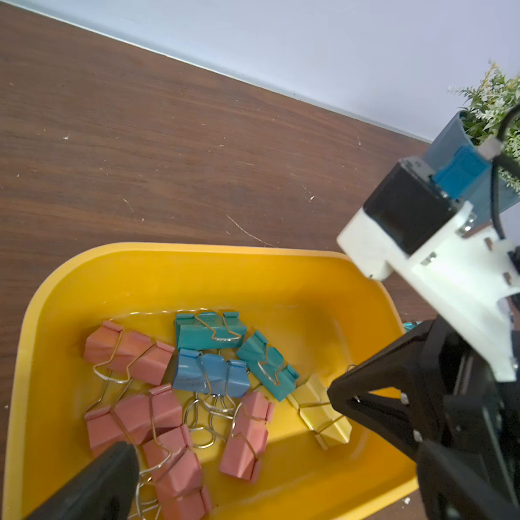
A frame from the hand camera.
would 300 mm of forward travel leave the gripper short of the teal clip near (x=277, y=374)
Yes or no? no
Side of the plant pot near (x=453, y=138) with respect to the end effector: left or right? Should be right.
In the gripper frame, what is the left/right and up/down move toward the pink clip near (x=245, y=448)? Aligning the claw with the pink clip near (x=245, y=448) in the gripper's own frame takes 19 mm left and 94 mm down.
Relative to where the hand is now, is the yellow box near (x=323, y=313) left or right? I'm going with right.
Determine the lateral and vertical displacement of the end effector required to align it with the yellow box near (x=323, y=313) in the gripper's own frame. It's 50 mm right and 71 mm down in the gripper's frame.
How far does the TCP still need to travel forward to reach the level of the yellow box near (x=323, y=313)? The yellow box near (x=323, y=313) is 187 mm ahead.
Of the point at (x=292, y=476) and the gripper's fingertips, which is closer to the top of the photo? The gripper's fingertips are nearer the top of the photo than the point at (x=292, y=476).
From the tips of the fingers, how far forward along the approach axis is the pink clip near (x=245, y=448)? 66 mm in the pointing direction.
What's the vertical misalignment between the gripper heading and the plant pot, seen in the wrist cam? Just 74 mm up.
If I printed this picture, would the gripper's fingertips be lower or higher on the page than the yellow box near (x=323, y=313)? In the picture, the gripper's fingertips appear lower than the yellow box near (x=323, y=313).
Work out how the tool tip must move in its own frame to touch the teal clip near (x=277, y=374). The fingertips will meet the teal clip near (x=277, y=374) after a gripper-frame move of 3 mm right, 77 mm down and 113 mm forward.
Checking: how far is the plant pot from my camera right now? Estimated at 360 mm.
